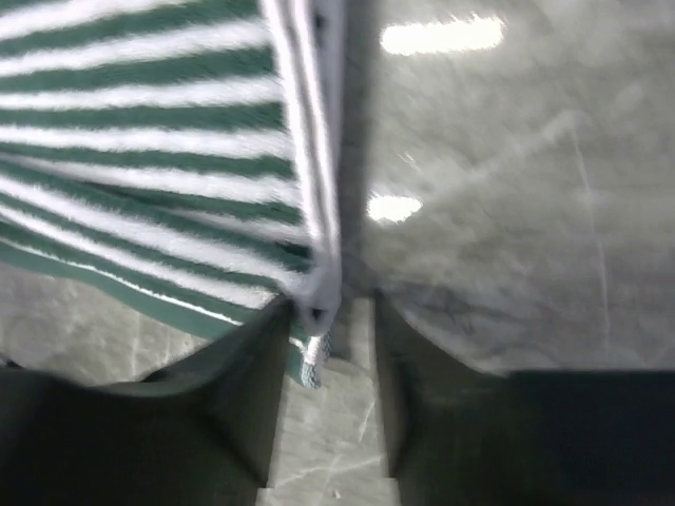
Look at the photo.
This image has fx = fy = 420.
| d(point (49, 352), point (316, 75)) (m) | 0.400 |
| d(point (266, 292), point (220, 378)) (m) | 0.095 |
| d(point (497, 271), point (216, 40)) (m) | 0.119 |
| estimated depth of point (266, 292) (m) | 0.169 |
| closer: point (220, 378) or point (216, 40) | point (220, 378) |
| point (497, 271) range from camera (m) | 0.131 |
| distance from camera to point (49, 352) (m) | 0.383 |
| point (316, 75) camera distance (m) | 0.126 |
